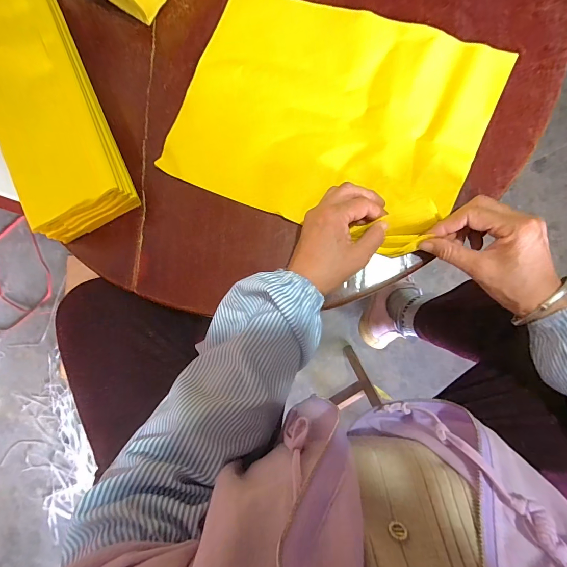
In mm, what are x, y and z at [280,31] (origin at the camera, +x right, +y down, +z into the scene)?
(-5, -320, 422)

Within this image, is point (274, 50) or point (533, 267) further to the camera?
point (274, 50)

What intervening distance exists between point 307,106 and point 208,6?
0.200m

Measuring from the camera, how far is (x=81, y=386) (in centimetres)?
39.4

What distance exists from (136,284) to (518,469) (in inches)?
16.36

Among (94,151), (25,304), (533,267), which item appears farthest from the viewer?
(25,304)

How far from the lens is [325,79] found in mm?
413

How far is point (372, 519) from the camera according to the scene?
0.695 ft

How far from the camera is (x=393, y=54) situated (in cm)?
40.0

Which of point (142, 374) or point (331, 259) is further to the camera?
point (142, 374)

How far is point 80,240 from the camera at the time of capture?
437mm

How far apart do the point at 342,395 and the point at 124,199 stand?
0.618 m

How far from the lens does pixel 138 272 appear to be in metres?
0.424

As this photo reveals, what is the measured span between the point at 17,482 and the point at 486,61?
1.430 metres

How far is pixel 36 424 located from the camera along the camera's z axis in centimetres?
94.9

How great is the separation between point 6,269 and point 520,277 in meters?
1.284

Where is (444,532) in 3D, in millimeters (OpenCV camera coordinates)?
(97, 152, 205)

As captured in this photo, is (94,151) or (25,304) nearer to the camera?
(94,151)

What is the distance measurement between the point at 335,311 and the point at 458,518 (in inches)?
27.23

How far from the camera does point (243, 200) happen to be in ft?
1.340

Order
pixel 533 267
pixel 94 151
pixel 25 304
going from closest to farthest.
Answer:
pixel 533 267, pixel 94 151, pixel 25 304

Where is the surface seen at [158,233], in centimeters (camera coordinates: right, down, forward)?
(-16.3, -6.5, 42.3)

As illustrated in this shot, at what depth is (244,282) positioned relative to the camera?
330 mm
